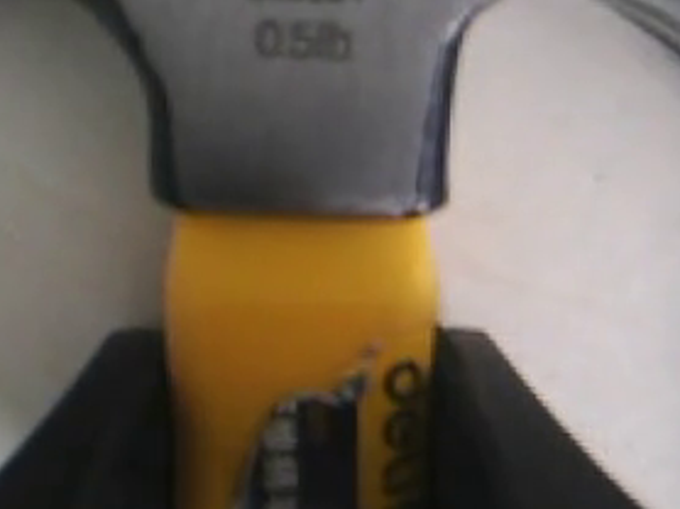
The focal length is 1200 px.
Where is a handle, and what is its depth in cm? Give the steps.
Location: (302, 321)
Endpoints: (177, 477), (424, 477)
Span in the image = 424 - 177 = 247 px
Real span ~ 2.0 cm
Depth = focal length * real span / span in the image = 1200 * 2.0 / 247 = 9.7 cm
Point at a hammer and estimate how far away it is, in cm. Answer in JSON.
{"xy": [302, 463], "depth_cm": 9.7}
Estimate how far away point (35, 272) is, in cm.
12.0
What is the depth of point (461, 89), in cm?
11.7
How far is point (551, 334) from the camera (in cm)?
12.1
